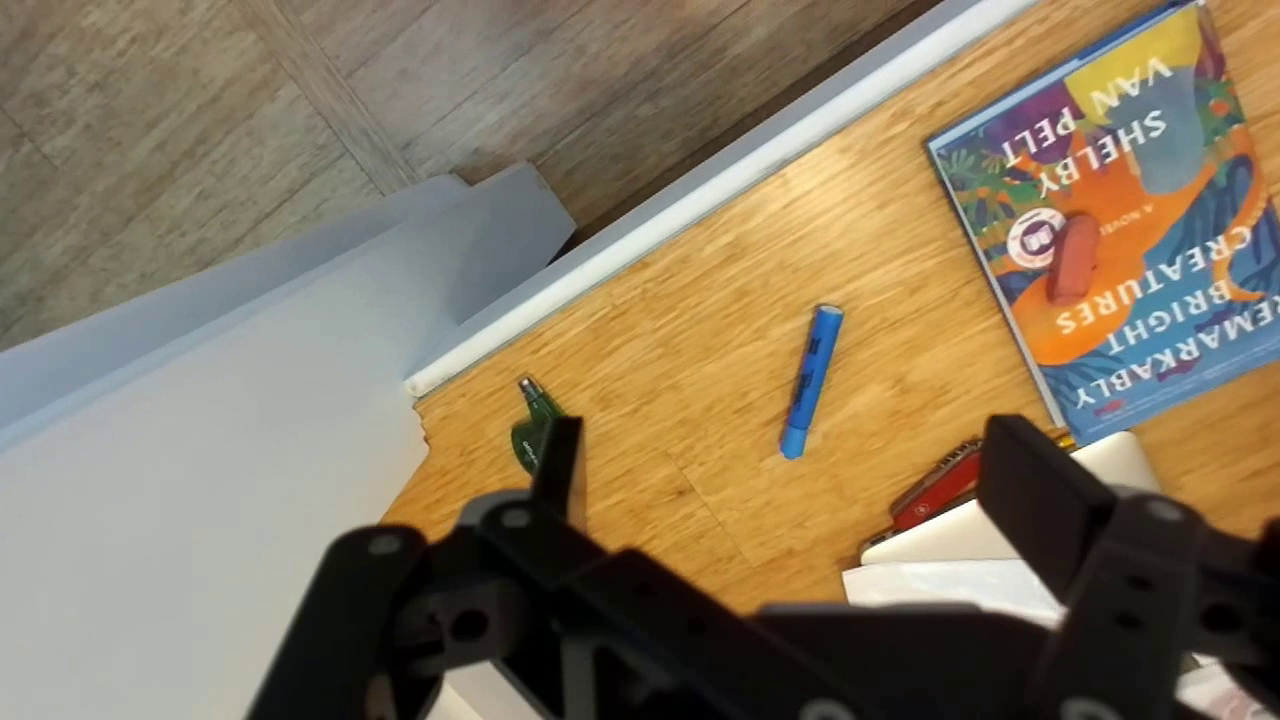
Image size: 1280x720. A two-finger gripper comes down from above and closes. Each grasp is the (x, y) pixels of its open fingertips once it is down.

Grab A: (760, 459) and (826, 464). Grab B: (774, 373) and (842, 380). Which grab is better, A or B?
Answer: B

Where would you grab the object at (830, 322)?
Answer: [[781, 377], [832, 387]]

